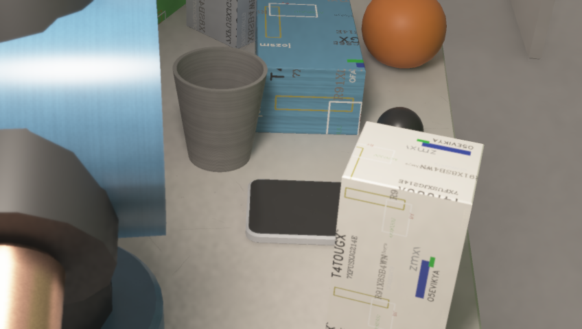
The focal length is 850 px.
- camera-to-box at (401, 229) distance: 0.475 m
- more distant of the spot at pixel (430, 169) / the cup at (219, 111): The cup at (219, 111)
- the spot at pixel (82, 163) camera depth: 0.320 m
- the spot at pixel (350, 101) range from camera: 0.708 m
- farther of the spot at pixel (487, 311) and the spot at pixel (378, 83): The spot at pixel (487, 311)
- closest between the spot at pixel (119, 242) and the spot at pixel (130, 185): The spot at pixel (130, 185)
